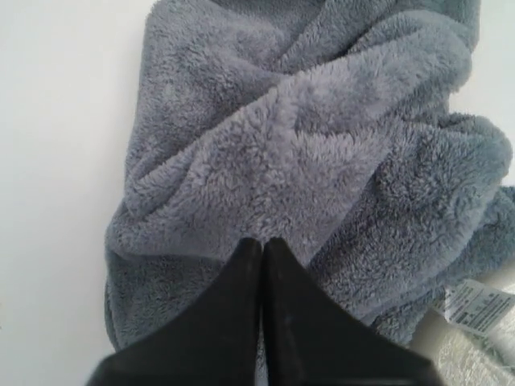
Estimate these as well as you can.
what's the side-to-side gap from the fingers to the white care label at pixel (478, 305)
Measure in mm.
110 to the right
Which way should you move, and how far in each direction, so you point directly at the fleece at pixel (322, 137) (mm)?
24 to the right and 35 up
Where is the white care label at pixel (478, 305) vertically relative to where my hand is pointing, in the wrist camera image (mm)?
57 down
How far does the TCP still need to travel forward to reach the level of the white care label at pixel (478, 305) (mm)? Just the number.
63
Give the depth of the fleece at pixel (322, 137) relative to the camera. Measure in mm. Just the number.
151
